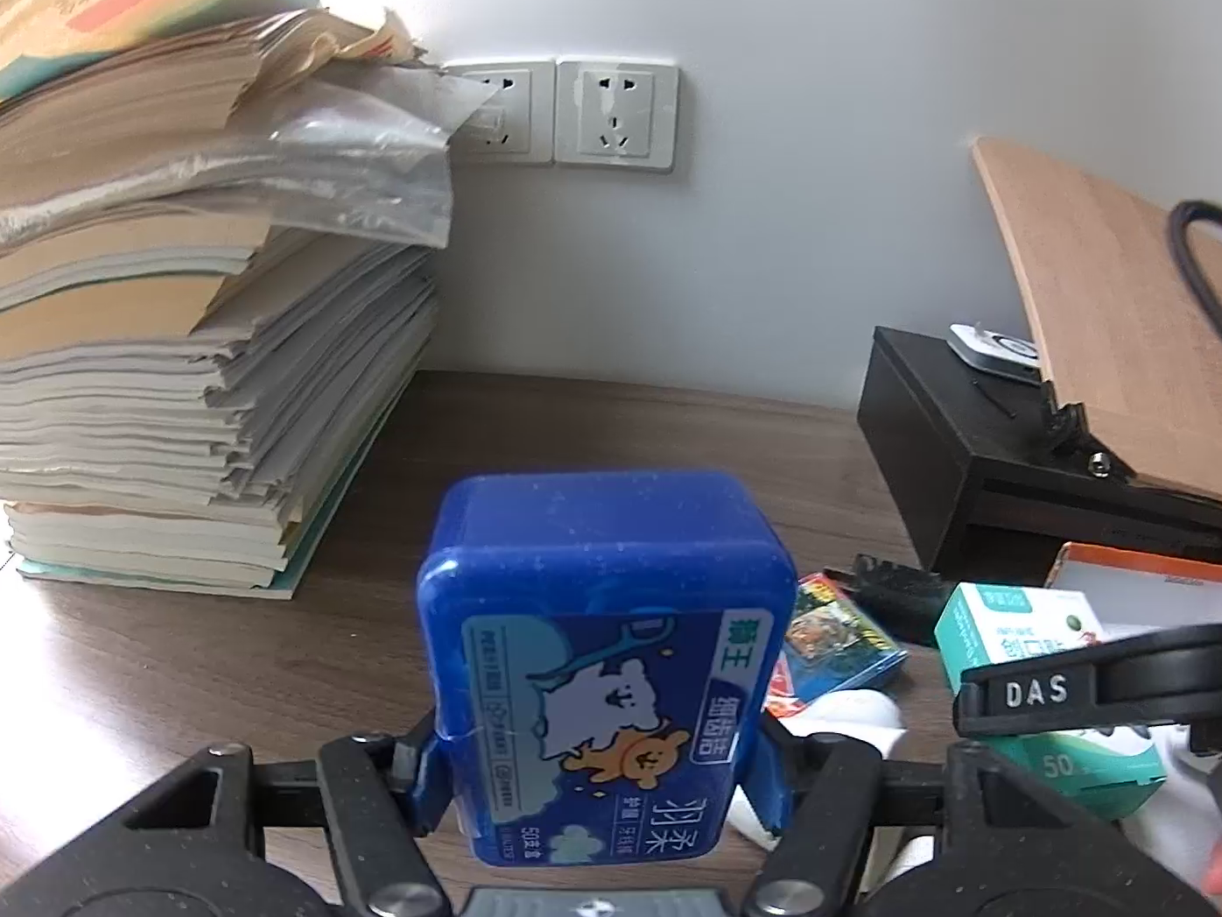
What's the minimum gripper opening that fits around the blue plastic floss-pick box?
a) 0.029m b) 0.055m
b
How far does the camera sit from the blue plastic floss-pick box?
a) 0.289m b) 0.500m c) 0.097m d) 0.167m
c
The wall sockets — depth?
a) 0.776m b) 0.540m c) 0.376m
c
